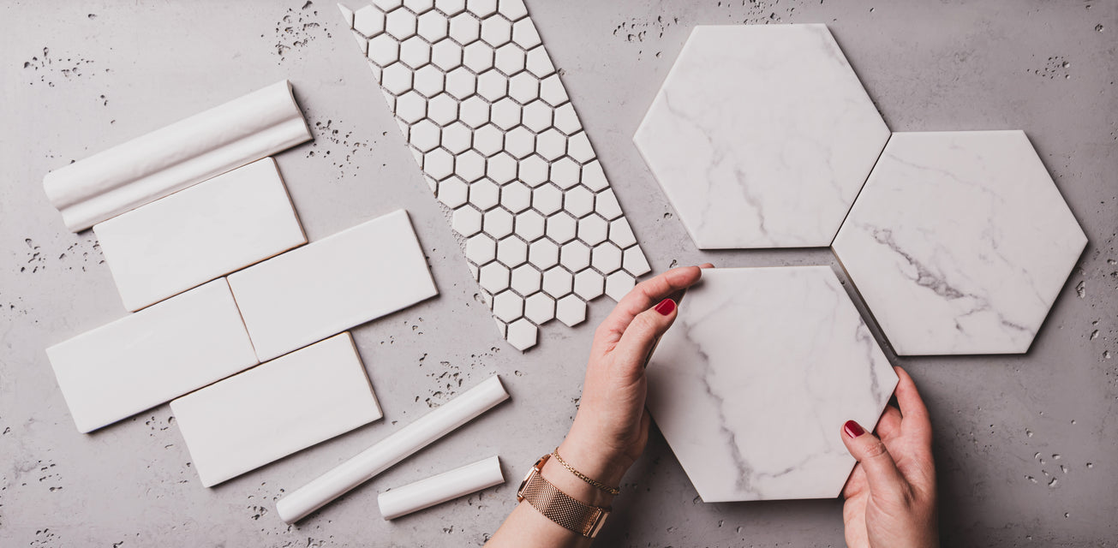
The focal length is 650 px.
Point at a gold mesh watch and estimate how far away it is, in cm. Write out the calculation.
Pixel: (560, 503)
Endpoints: (524, 479), (600, 530)
Span in pixels = √((600 - 524)² + (530 - 479)²) = 92 px
True span ≈ 6.4 cm
Depth = focal length × true span / span in pixels = 650 × 6.4 / 92 = 45.2 cm
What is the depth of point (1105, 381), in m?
0.51
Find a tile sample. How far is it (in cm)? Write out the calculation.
Pixel: (176, 157)
Endpoints: (51, 204), (297, 110)
Span in pixels = √((297 - 51)² + (204 - 110)²) = 263 px
True span ≈ 19.6 cm
Depth = focal length × true span / span in pixels = 650 × 19.6 / 263 = 48.4 cm
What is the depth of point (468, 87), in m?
0.49
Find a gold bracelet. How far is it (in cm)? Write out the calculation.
Pixel: (585, 477)
Endpoints: (552, 454), (620, 493)
Span in pixels = √((620 - 552)² + (493 - 454)²) = 78 px
True span ≈ 5.7 cm
Depth = focal length × true span / span in pixels = 650 × 5.7 / 78 = 47.5 cm
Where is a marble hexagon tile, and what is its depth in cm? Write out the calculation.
Pixel: (960, 243)
Endpoints: (887, 336), (1032, 146)
Span in pixels = √((1032 - 887)² + (336 - 146)²) = 239 px
True span ≈ 18.4 cm
Depth = focal length × true span / span in pixels = 650 × 18.4 / 239 = 50.0 cm
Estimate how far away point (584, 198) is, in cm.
49.6
